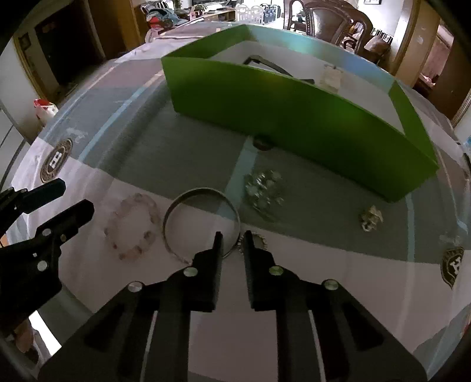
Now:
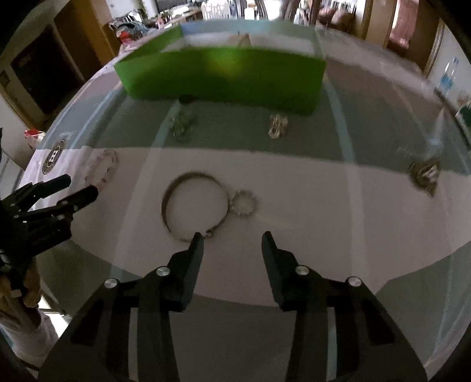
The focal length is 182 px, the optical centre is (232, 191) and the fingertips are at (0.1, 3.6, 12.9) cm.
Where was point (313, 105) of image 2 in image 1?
[401, 196]
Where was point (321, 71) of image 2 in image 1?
[429, 173]
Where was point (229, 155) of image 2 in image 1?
[327, 253]
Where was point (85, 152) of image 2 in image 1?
[102, 181]
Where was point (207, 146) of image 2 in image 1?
[303, 237]
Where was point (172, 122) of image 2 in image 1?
[255, 187]
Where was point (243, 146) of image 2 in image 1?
[339, 242]
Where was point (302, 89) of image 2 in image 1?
[404, 182]
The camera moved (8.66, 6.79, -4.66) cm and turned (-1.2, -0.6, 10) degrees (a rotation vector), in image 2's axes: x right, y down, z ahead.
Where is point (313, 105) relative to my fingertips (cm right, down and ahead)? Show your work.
Match in image 1: (401, 196)
Lens distortion: too large to triangulate
Estimated depth ≈ 17.1 cm
Right of the camera ≈ 8.9 cm
Down from the camera ≈ -9.4 cm
Offset = (right, down, depth) - fingertips = (8.9, -9.4, 17.1) - (0.1, 3.6, 12.9) = (8.8, -13.0, 4.2) cm
Would the fingertips close on that exact spot? no
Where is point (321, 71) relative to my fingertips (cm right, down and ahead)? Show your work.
Match in image 1: (429, 173)
Lens distortion: too large to triangulate
Estimated depth ≈ 12.9 cm
Right of the camera ≈ 8.4 cm
Down from the camera ≈ -11.4 cm
Offset = (right, down, depth) - fingertips = (8.4, -11.4, 12.9) - (0.1, 3.6, 12.9) = (8.3, -15.0, 0.0) cm
Would the fingertips close on that exact spot? no
